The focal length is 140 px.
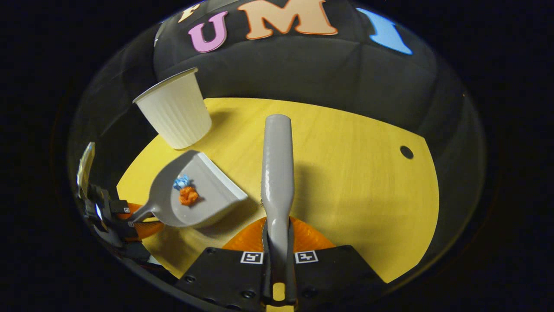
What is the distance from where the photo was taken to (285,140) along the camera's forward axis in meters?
0.131

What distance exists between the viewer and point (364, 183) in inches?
7.99

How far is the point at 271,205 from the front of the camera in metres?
0.106

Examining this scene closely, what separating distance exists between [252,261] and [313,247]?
0.043 metres

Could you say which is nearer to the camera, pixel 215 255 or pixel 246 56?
pixel 215 255

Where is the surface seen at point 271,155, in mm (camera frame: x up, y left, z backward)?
(4, 6, -123)

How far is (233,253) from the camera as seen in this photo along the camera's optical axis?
62 mm

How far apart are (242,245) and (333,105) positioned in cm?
43.7

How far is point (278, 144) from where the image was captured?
128 mm

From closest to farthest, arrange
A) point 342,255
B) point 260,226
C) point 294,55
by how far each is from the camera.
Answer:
point 342,255 < point 260,226 < point 294,55

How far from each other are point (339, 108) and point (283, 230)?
410 millimetres

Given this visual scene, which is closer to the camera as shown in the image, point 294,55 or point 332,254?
point 332,254

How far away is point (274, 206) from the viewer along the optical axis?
10.5cm

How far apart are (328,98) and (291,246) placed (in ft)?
1.370

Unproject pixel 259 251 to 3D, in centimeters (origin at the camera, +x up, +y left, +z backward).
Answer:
(-6.9, 1.2, -7.2)

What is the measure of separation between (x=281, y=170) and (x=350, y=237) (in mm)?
159

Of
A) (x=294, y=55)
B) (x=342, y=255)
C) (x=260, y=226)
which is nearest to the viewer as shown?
(x=342, y=255)

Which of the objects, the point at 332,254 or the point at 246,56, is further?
the point at 246,56

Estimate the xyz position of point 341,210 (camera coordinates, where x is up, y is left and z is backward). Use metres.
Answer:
(-0.087, -0.096, -0.181)

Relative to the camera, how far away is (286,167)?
11.9cm

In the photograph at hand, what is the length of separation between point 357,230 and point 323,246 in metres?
0.130

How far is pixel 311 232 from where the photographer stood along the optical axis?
9.4 cm

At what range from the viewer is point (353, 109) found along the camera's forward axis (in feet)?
1.154
